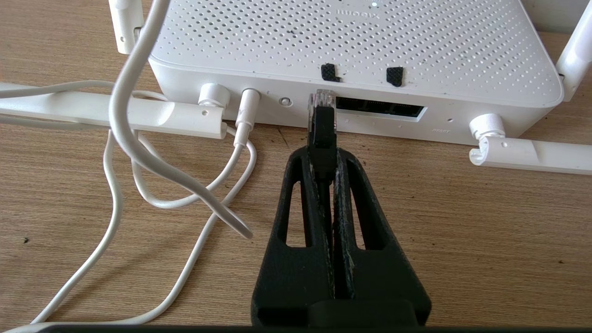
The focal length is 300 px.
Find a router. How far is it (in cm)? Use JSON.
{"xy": [461, 45], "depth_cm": 15.5}
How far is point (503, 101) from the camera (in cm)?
14.1
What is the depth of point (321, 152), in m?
0.12
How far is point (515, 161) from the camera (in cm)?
13.7
